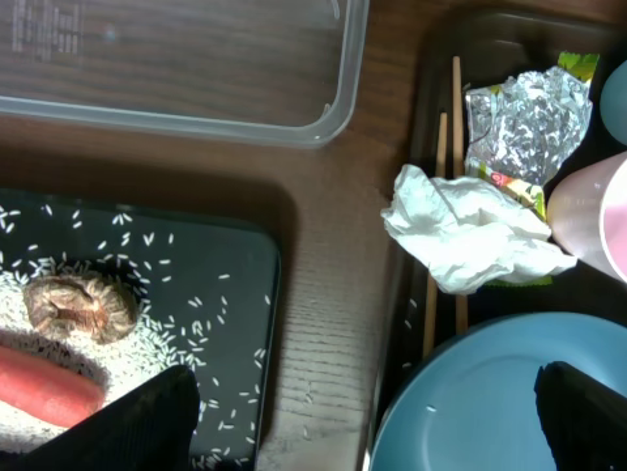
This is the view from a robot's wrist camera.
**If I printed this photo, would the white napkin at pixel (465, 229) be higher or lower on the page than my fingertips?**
Higher

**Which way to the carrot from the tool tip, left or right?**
Left

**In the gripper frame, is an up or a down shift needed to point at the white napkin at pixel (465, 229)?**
Down

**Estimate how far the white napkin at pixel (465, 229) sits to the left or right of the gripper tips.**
Right: 0.056 m

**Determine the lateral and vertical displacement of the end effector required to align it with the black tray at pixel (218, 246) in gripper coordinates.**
Left: 0.097 m, down: 0.055 m

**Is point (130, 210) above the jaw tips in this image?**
Yes

